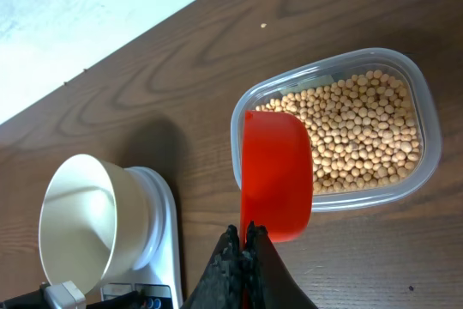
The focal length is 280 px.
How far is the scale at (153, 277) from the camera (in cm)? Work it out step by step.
Real span ≈ 14.8 cm
Edges: (142, 291), (164, 180)
Span in the image = √((164 − 142)² + (291 − 180)²) = 113 px
Depth = focal length × real span / span in the image = 280 × 14.8 / 113 = 36.7 cm
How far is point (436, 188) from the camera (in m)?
0.234
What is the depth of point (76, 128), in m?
0.554
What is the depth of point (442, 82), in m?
0.243
